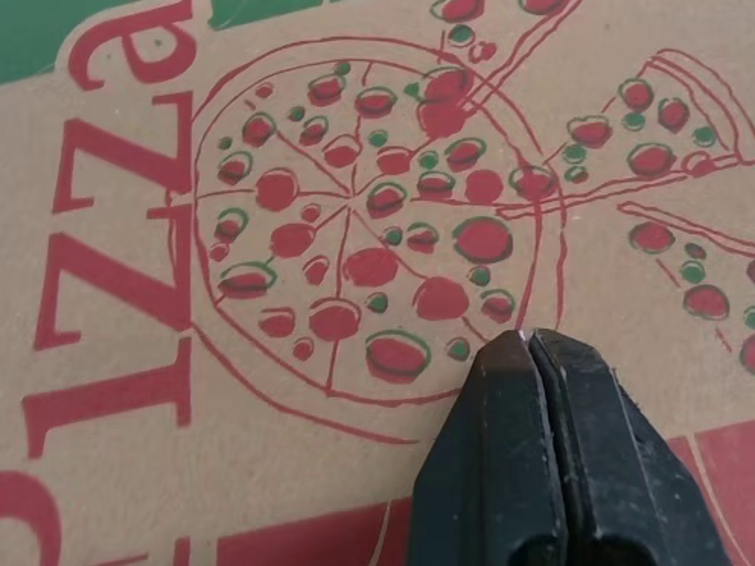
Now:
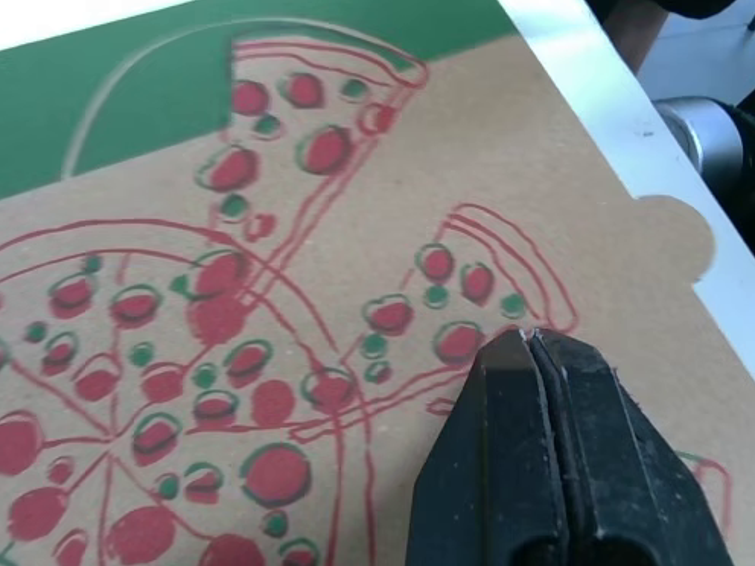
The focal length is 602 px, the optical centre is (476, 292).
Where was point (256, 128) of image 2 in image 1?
out of view
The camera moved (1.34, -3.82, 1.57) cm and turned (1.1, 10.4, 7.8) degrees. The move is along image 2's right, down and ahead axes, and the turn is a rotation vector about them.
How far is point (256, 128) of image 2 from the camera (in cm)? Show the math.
Match in image 1: out of view, so can't triangulate
Depth ≈ 12.7 cm
